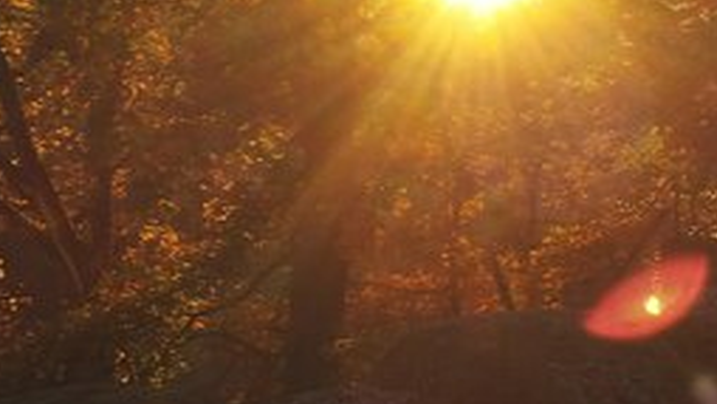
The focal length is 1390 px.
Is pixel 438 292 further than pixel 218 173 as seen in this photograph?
Yes

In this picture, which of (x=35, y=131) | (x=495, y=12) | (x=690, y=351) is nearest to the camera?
(x=690, y=351)

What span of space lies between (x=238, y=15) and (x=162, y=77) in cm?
564

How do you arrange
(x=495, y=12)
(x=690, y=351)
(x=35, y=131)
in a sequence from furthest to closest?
(x=35, y=131) → (x=495, y=12) → (x=690, y=351)

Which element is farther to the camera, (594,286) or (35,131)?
(35,131)

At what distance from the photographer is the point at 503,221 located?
2229 centimetres

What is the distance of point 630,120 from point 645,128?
0.50 meters

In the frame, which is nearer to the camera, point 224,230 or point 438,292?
point 224,230

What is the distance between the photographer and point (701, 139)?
1247 centimetres

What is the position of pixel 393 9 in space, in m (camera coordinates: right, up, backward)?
(0.39, 2.09, -15.20)

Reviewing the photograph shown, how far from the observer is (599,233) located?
1896 centimetres

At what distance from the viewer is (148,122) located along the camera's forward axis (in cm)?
1892

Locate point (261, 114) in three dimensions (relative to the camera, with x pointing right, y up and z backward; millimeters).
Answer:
(-1059, 974, -15739)

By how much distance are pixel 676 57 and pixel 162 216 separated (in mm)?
10258

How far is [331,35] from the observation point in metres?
14.4

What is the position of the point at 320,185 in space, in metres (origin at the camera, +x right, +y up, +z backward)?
(-0.40, 0.19, -15.57)

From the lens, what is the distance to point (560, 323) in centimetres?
445

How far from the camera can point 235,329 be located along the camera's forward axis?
71.0ft

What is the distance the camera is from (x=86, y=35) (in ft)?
51.7

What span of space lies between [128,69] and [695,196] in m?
9.33

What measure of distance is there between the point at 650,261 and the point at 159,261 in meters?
6.41

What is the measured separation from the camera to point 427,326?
15.3ft

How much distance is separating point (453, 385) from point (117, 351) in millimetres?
11420
